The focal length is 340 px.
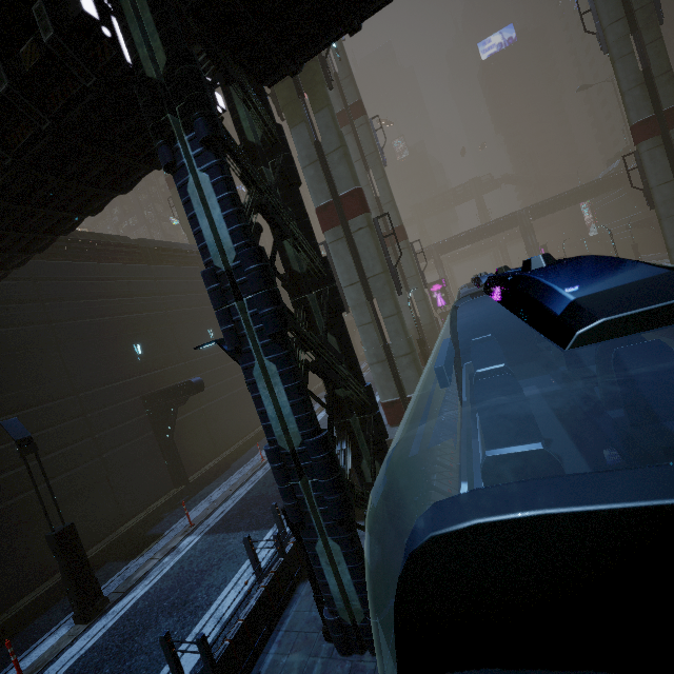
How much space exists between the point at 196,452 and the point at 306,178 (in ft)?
50.8

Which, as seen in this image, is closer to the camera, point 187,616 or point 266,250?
point 187,616

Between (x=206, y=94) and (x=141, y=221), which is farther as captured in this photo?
(x=141, y=221)

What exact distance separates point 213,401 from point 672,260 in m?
27.9

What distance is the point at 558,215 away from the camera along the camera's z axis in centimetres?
7744

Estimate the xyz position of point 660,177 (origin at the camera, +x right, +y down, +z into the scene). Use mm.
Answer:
(17717, -8729, 18438)

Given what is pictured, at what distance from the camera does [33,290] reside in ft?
45.7

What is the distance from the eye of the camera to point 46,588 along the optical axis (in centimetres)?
1129

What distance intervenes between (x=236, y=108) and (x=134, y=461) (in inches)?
609

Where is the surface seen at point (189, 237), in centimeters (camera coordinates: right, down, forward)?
(-1322, -889, 3011)

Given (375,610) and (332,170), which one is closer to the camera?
(375,610)

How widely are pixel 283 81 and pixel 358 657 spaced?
725 inches

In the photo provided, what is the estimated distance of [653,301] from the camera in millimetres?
1188

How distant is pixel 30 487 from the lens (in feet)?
39.6

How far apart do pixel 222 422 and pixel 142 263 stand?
10.7 meters

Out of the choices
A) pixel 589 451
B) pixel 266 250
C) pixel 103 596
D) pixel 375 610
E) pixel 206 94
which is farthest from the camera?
pixel 266 250

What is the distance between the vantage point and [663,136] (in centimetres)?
1808

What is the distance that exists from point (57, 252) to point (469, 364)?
18.5 m

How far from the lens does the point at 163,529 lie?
12711 mm

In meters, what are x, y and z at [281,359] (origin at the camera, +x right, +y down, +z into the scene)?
(-0.84, 0.34, 5.11)

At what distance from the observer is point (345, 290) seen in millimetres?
14766

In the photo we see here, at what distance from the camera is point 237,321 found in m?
5.26

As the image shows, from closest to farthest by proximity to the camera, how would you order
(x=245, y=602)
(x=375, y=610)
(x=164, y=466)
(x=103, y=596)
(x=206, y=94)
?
1. (x=206, y=94)
2. (x=375, y=610)
3. (x=245, y=602)
4. (x=103, y=596)
5. (x=164, y=466)
